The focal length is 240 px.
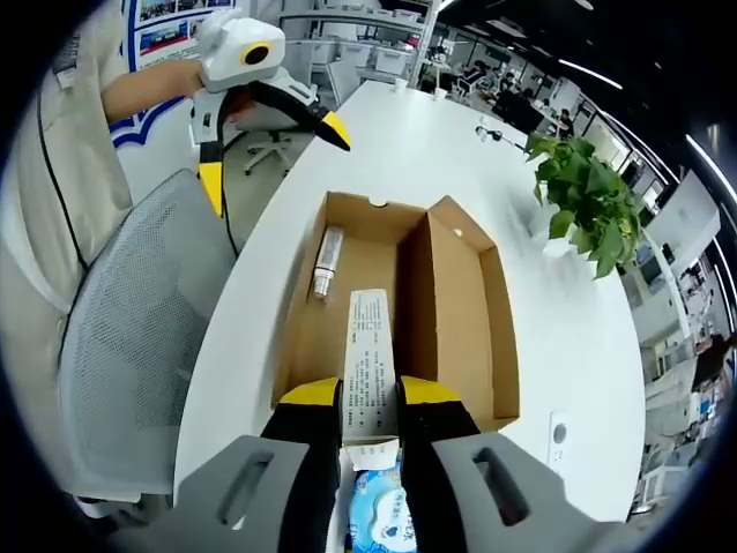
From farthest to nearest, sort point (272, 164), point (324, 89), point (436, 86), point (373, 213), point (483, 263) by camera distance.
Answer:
point (436, 86)
point (324, 89)
point (272, 164)
point (483, 263)
point (373, 213)

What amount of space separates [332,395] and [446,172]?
644mm

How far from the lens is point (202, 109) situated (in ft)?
0.47

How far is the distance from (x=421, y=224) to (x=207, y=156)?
0.30 metres

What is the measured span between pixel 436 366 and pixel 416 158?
0.56 m

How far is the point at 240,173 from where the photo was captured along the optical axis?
1.57 meters

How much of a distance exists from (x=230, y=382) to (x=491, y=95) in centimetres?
672.0

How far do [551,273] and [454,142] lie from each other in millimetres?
563

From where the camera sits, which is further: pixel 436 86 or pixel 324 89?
pixel 436 86

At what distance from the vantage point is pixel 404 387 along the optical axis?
0.10 m

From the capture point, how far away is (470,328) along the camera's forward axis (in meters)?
0.30

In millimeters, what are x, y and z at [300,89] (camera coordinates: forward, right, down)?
(198, -73, -201)

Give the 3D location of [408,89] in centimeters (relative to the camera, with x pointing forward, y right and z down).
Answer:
(113.4, 23.9, -112.4)

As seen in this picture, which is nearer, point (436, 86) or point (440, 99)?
point (440, 99)

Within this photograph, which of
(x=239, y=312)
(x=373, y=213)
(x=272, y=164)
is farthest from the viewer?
(x=272, y=164)

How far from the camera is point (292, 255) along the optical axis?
37.3 cm

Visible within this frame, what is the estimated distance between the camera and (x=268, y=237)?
0.38 m

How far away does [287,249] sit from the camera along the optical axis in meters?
0.38

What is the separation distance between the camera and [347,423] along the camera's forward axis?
95 mm

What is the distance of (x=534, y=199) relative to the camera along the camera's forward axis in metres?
0.65

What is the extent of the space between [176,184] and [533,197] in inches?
36.04

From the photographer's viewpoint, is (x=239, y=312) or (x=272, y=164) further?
(x=272, y=164)

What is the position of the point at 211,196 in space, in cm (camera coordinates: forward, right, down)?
(16.2, -12.8, -6.5)
